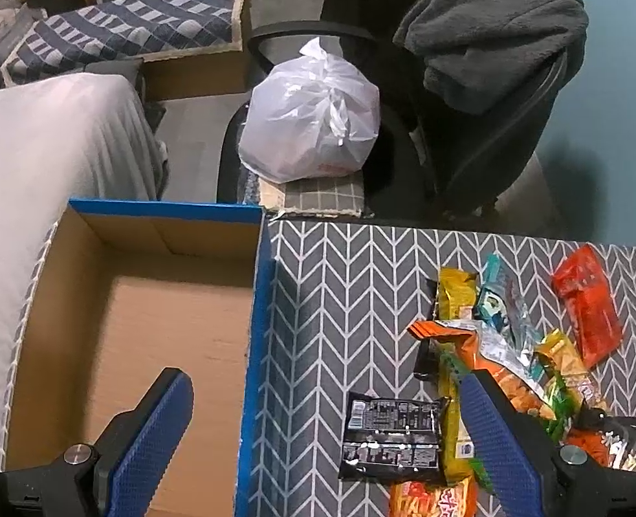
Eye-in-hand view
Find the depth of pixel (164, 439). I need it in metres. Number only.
0.090
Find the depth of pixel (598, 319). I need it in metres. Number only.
0.390
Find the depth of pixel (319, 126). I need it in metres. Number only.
0.653
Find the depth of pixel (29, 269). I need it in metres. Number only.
0.709
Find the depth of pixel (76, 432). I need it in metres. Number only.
0.352
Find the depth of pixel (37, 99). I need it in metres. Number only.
0.950
